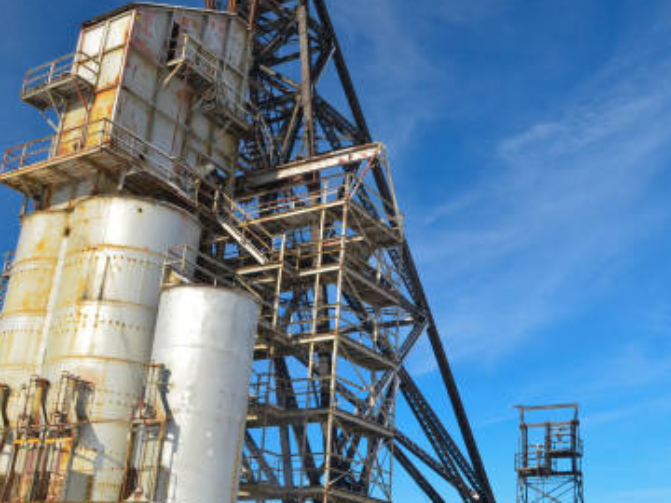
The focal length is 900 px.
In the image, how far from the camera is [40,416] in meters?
26.2

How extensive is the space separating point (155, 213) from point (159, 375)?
18.4 ft

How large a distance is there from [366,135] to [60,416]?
20128 millimetres

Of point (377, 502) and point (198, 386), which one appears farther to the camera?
point (377, 502)

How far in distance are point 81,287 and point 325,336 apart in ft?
26.0

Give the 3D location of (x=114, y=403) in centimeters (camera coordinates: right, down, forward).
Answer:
(-625, 429, 2596)

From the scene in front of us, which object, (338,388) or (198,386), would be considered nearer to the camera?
(198,386)

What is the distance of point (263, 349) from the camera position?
32.0 m

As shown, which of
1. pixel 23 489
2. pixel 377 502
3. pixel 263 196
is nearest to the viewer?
pixel 23 489

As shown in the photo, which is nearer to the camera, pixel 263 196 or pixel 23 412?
pixel 23 412

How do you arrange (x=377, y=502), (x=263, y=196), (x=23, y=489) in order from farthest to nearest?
(x=263, y=196), (x=377, y=502), (x=23, y=489)

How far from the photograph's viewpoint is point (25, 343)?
28.7m

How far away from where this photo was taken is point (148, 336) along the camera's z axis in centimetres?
2739

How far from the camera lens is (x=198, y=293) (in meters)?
26.4

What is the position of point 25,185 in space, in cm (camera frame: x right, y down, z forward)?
(-1094, -234, 3197)

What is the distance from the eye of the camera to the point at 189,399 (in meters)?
25.2

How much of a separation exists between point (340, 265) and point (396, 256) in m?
4.88

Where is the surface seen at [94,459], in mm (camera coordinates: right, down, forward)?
(-6611, 5678, 25211)

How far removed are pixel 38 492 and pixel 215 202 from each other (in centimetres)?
1221

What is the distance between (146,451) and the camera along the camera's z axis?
81.6 feet

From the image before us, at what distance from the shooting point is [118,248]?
2780 cm

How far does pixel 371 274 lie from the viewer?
33571 mm

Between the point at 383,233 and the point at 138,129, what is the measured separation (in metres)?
9.54
